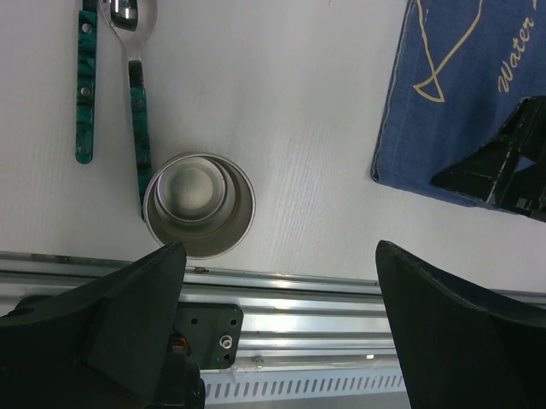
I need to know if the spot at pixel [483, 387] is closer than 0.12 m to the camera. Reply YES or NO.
YES
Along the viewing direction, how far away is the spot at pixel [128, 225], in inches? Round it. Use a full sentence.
From where the picture was taken, the spot at pixel [128, 225] is about 12 in away.
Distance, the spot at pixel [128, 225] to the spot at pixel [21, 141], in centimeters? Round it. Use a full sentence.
The 3D distance between the spot at pixel [128, 225] and the spot at pixel [21, 141] comes to 10 cm.
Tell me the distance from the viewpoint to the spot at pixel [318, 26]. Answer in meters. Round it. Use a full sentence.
The spot at pixel [318, 26] has a depth from the camera of 0.31 m.
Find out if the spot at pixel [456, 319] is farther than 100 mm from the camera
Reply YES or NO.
NO
